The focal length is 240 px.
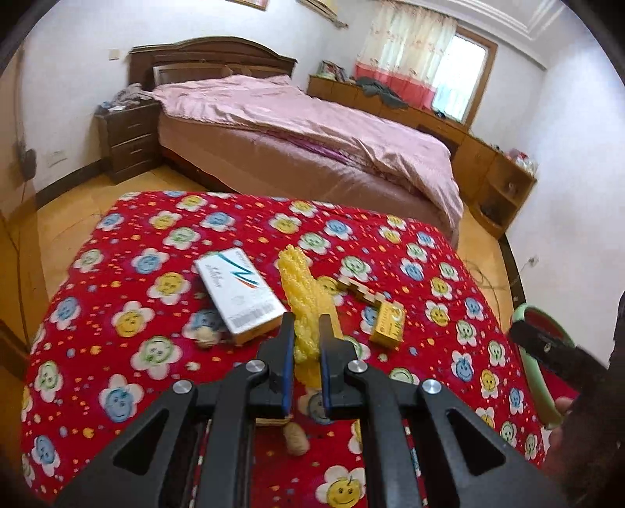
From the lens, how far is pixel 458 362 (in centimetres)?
20.5

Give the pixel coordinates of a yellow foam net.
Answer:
[303,289]

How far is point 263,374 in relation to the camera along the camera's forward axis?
72mm

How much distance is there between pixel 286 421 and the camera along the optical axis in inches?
5.37

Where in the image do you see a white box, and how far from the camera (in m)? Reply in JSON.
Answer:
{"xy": [238, 293], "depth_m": 0.194}

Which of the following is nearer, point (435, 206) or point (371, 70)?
point (435, 206)

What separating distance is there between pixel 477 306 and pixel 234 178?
115.6 centimetres

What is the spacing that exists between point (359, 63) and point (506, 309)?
11.577 ft

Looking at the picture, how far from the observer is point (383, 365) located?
191 millimetres

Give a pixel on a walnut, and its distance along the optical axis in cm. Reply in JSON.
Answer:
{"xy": [295, 440], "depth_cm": 12.7}

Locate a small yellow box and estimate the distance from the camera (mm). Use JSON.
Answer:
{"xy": [387, 324], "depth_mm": 205}

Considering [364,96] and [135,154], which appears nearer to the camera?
[135,154]

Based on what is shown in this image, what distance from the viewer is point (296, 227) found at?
1.021ft

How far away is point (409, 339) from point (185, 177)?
1.60 meters

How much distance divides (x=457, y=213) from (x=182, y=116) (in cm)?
152.2

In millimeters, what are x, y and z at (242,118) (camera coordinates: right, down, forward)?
(-330, -685, 1006)

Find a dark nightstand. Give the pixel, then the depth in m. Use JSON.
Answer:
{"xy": [129, 137], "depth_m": 1.099}

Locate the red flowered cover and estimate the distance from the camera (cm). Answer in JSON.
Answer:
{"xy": [156, 297], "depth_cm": 18.9}

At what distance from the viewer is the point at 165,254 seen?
22.8cm

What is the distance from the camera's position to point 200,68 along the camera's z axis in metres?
1.43

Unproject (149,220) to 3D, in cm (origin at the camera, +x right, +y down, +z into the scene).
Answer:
(-20.8, -5.0, 25.9)

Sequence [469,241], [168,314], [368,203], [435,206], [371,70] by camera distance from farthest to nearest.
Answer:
[371,70] > [469,241] > [368,203] > [435,206] > [168,314]

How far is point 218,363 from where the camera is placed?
0.533 feet
